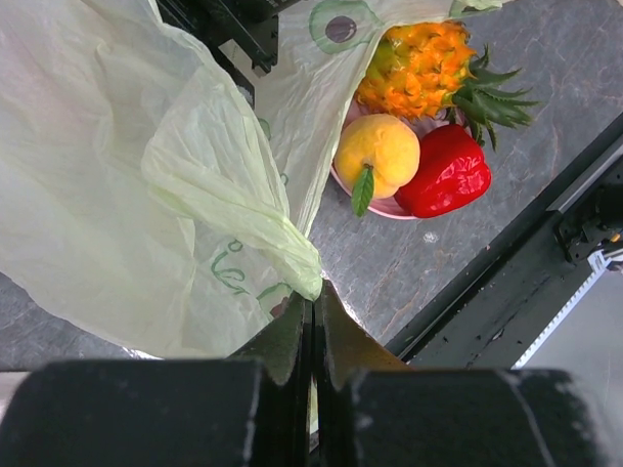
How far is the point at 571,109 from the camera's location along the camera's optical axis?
1.801 feet

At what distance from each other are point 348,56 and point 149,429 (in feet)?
0.968

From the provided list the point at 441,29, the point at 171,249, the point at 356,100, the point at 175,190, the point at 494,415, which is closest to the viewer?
the point at 494,415

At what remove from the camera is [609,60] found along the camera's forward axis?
0.581 metres

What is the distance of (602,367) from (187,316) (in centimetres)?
63.6

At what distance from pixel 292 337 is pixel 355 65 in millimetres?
246

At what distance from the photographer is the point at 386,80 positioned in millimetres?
344

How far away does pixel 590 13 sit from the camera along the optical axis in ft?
1.848

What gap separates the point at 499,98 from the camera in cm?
39.4

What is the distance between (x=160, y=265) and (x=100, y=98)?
0.295ft

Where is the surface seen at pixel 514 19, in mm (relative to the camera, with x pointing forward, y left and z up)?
(506, -259, 273)

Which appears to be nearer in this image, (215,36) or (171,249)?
(171,249)

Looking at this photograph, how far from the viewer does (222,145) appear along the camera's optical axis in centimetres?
14.2

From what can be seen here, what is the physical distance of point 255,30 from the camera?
0.778 feet

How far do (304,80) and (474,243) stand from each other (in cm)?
30.3

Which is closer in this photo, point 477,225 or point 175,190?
point 175,190

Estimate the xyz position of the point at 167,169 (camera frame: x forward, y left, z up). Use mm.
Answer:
(135, 48, 21)

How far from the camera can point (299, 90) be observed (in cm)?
29.4

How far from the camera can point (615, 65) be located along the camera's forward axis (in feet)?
1.923

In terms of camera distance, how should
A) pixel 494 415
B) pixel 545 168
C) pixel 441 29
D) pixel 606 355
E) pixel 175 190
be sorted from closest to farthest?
pixel 494 415
pixel 175 190
pixel 441 29
pixel 545 168
pixel 606 355

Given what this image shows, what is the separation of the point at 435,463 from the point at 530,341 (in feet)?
1.881

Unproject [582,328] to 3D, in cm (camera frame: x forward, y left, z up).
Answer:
(55.9, -38.8, -13.5)

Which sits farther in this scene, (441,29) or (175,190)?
(441,29)
